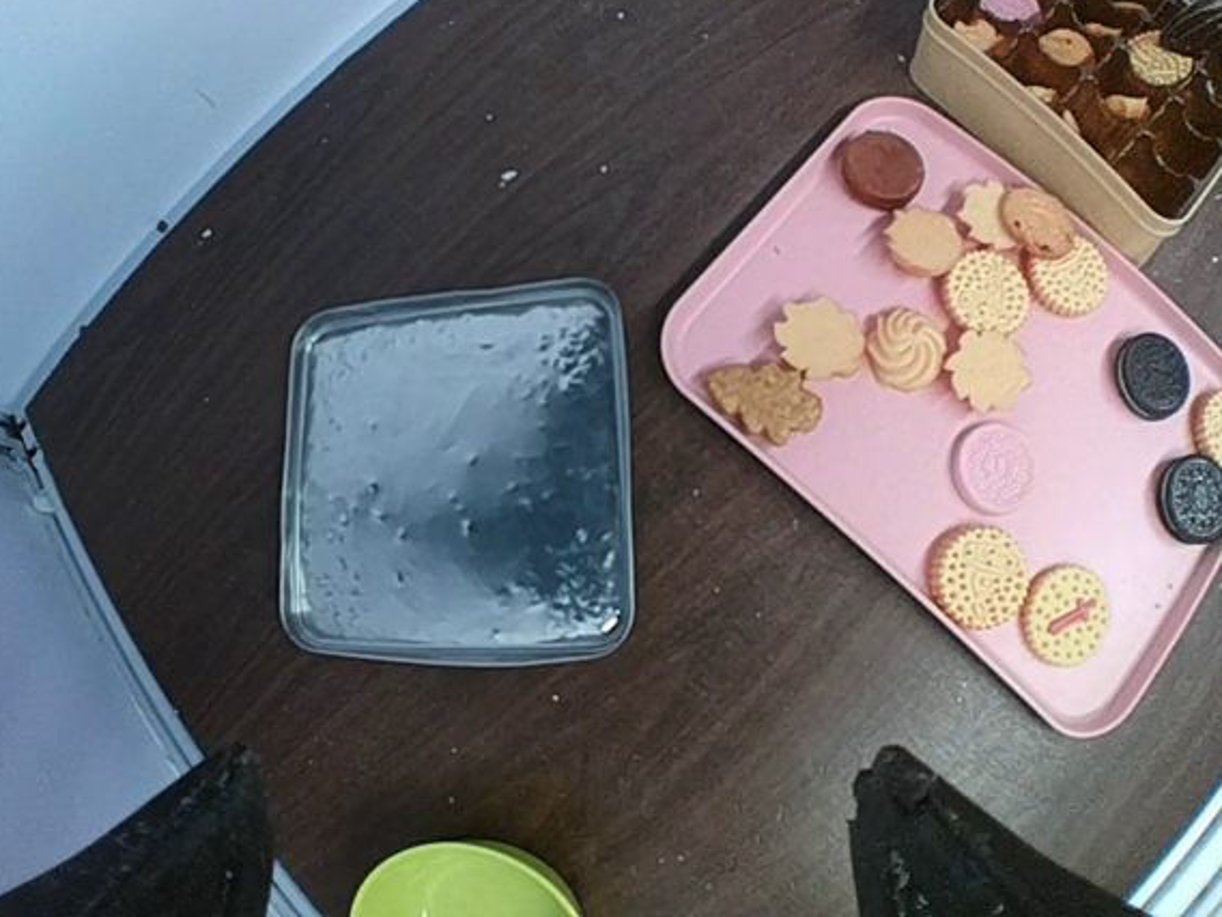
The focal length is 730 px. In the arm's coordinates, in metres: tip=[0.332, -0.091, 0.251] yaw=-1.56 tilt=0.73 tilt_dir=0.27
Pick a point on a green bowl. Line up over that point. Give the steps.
Green bowl: pixel (442, 879)
Going straight down, the gripper lands at: (675, 676)
Offset right in the picture ≈ -0.109 m
Offset up in the picture ≈ -0.104 m
Picture right, in the arm's axes = (cos(yaw), sin(yaw)) = (cos(-1.56), sin(-1.56)) = (0.011, -1.000)
Picture up, in the arm's axes = (-sin(yaw), cos(yaw)) = (1.000, 0.011)
Move = offset right × picture right + offset up × picture up = -0.109 × (0.011, -1.000) + (-0.104) × (1.000, 0.011) = (-0.105, 0.108) m
Target = tip + move = (0.332, -0.091) + (-0.105, 0.108) = (0.227, 0.017) m
Length of the move = √((-0.105)² + 0.108²) = 0.151 m
Already lined up (within 0.02 m)? 0.151 ≥ 0.02, so no
